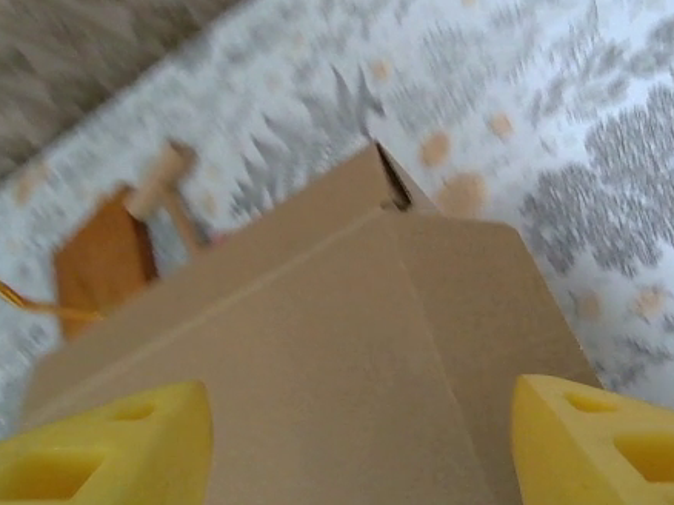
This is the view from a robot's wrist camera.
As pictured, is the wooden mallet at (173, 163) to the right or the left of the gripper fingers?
left
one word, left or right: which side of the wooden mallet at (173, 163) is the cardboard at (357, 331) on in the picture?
right
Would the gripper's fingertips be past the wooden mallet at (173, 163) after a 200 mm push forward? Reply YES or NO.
NO
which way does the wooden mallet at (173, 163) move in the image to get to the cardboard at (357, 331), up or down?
down
